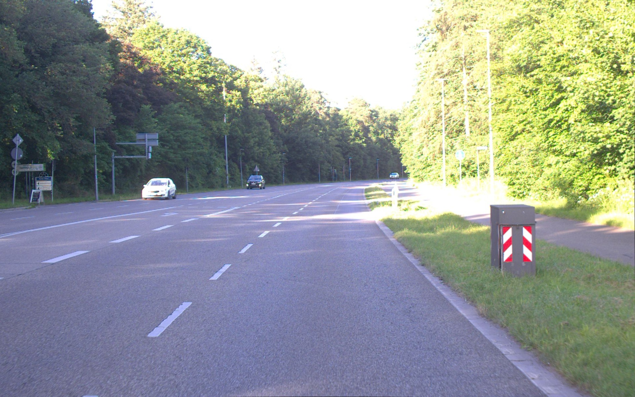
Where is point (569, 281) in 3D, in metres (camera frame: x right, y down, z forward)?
(3.53, 1.19, 15.75)

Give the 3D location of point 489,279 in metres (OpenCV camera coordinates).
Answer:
(2.43, 1.17, 15.74)

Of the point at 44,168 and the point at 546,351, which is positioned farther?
the point at 44,168

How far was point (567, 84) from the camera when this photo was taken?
134 ft

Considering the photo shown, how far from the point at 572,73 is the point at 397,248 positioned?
2174 centimetres

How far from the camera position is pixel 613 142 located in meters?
34.7

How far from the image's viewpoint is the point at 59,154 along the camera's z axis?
2878 inches

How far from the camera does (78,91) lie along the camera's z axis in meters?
71.9

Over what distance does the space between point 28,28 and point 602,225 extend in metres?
51.2

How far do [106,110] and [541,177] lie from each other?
36973mm

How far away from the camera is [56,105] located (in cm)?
7112

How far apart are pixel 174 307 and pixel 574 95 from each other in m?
30.3

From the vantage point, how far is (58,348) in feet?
33.6

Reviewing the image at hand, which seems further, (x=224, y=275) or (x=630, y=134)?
(x=630, y=134)

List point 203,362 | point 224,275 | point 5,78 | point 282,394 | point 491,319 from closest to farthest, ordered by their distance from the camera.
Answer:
point 282,394
point 203,362
point 491,319
point 224,275
point 5,78

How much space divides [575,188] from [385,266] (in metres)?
19.3

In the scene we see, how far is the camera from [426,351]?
33.3 feet

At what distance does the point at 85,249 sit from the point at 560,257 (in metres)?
9.70

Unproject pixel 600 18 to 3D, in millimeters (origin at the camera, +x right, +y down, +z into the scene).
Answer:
(9060, -5566, 36049)

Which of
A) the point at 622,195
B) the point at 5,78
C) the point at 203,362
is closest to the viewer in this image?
the point at 203,362

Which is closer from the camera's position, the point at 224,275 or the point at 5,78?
the point at 224,275

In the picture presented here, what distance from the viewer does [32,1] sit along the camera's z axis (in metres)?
62.8

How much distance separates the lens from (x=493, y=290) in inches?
566
